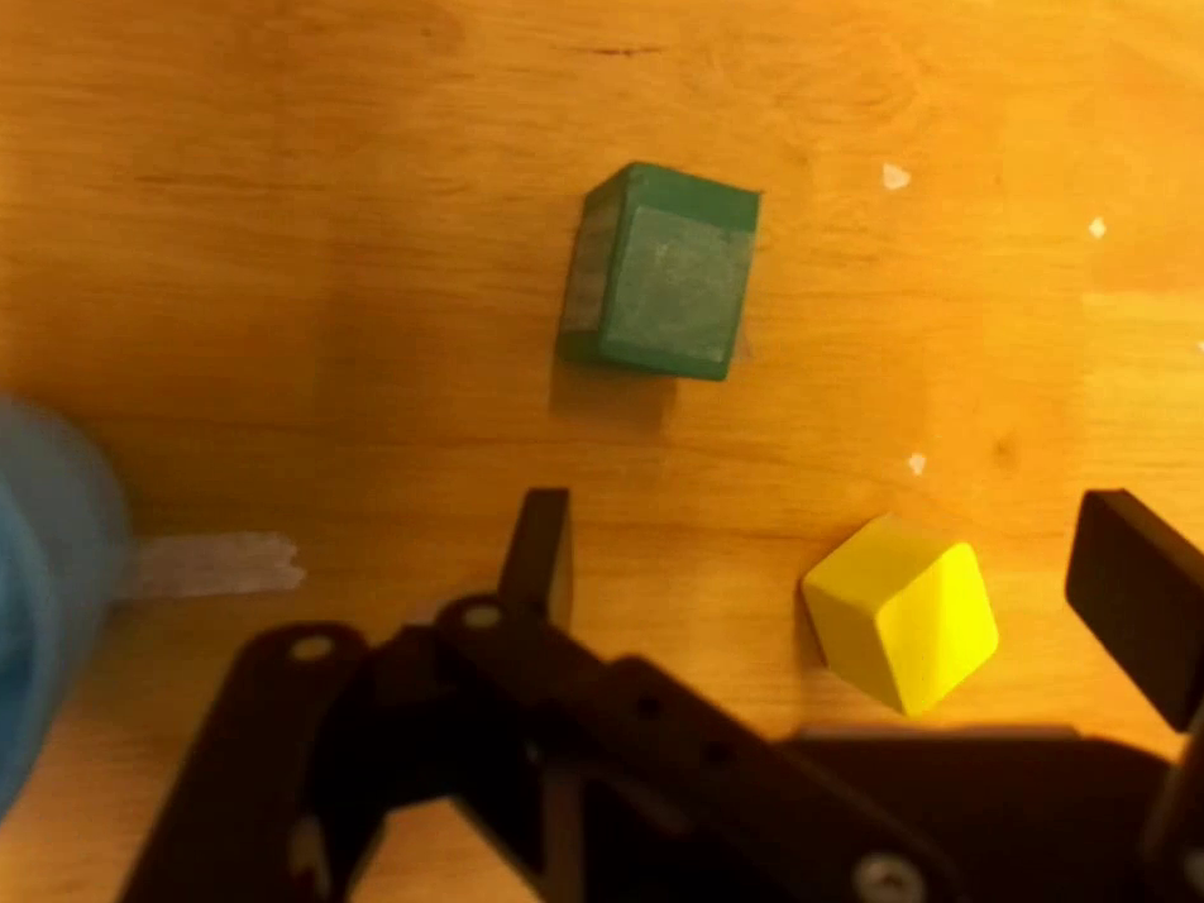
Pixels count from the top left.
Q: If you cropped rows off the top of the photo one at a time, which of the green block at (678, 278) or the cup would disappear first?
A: the green block
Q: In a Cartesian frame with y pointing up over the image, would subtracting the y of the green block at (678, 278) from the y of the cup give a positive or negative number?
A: negative
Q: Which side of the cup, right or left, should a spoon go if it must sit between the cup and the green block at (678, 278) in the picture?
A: right
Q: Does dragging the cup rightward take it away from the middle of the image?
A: no
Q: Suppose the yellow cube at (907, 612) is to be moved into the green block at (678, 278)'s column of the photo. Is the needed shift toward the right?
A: no
